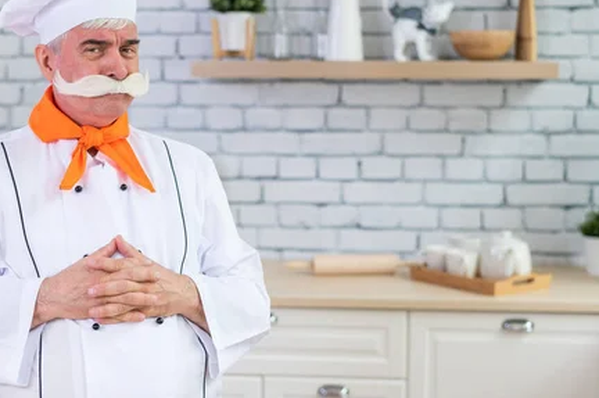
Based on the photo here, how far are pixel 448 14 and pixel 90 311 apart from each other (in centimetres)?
197

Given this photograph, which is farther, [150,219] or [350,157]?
[350,157]

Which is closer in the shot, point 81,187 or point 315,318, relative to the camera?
point 81,187

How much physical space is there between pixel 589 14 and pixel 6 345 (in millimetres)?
2512

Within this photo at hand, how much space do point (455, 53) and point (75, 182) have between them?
6.51 ft

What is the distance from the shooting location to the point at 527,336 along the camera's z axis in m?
3.48

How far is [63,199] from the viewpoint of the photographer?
2.38 meters

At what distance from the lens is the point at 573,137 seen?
4.01m

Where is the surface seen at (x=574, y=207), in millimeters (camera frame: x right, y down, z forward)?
(960, 29, 4035)

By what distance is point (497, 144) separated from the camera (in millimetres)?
4027

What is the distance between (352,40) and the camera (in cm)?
384

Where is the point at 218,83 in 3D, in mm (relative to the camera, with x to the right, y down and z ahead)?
(-288, -409, 4064)

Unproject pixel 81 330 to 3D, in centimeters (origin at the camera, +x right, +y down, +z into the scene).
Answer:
(-44, 26, 230)

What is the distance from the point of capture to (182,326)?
7.86ft

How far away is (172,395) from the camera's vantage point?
2.36 m

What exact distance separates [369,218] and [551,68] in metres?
0.82

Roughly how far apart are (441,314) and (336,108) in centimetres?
92

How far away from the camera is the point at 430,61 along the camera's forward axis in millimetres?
3779

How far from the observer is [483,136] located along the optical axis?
4029mm

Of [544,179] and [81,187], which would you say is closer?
[81,187]

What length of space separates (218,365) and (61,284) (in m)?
0.39
